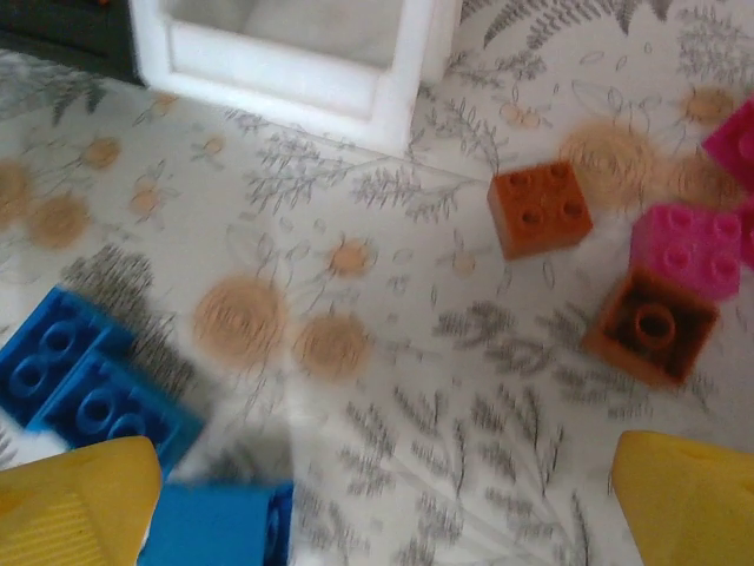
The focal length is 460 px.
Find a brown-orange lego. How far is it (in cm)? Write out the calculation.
Location: (650, 330)
Edges: (628, 372), (675, 283)
Apparent size = sqrt((675 - 628)^2 + (372 - 283)^2) = 101 px
Physical size ≈ 3.5 cm
Depth = focal length * physical size / apparent size = 460 * 3.5 / 101 = 15.9 cm
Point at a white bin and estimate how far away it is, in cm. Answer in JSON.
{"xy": [333, 67], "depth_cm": 17.4}
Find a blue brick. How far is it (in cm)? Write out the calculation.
Location: (64, 327)
Edges: (10, 414), (98, 310)
Apparent size = sqrt((98 - 10)^2 + (414 - 310)^2) = 136 px
Physical size ≈ 4.9 cm
Depth = focal length * physical size / apparent size = 460 * 4.9 / 136 = 16.6 cm
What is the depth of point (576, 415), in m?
0.173
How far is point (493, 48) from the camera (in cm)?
22.4
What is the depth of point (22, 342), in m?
0.180
